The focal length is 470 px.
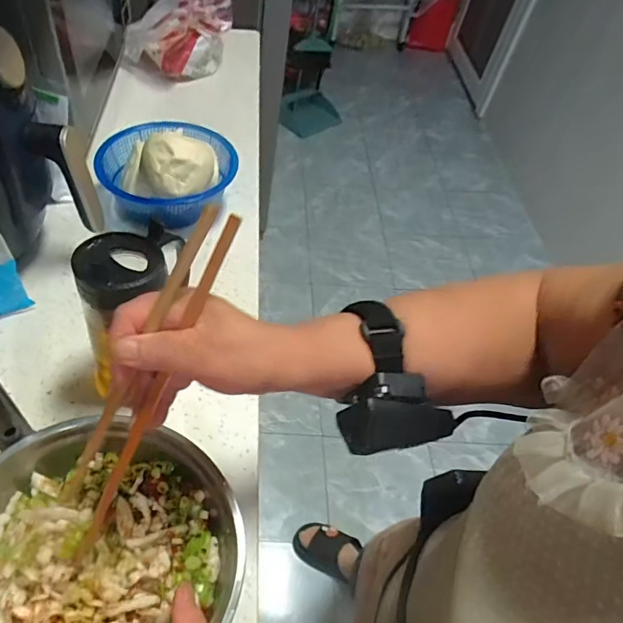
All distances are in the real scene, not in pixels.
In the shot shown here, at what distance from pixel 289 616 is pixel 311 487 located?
30.9 centimetres

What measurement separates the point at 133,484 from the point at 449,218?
1880mm

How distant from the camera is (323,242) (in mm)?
1824

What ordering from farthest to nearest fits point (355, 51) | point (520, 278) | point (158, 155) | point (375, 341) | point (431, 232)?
point (355, 51), point (431, 232), point (158, 155), point (520, 278), point (375, 341)

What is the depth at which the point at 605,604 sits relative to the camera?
209 mm

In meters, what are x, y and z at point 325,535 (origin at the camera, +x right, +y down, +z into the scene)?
(0.032, 0.540, 1.076)

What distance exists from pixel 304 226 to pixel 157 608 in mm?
1641

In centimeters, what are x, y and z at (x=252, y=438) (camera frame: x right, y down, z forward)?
(-5.8, 12.5, 44.0)

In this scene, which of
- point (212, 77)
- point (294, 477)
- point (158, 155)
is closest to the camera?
point (158, 155)

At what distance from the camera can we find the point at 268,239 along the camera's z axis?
1.755m

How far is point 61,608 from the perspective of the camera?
0.902ft

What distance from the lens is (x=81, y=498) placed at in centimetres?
33.8

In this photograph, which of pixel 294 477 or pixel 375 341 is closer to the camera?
pixel 375 341

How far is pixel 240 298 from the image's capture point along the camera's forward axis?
1.866ft

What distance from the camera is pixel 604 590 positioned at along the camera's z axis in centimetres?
21.2

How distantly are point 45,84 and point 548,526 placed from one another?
648mm

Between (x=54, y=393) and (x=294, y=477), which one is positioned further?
(x=294, y=477)

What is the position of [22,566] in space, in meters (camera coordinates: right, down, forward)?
(-0.202, 0.179, 0.278)

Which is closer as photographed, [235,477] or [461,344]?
[461,344]

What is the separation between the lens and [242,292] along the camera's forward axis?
0.574 m

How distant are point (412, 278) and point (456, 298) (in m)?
1.526

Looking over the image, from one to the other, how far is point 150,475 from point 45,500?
87mm

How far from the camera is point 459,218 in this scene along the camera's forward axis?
2053 mm
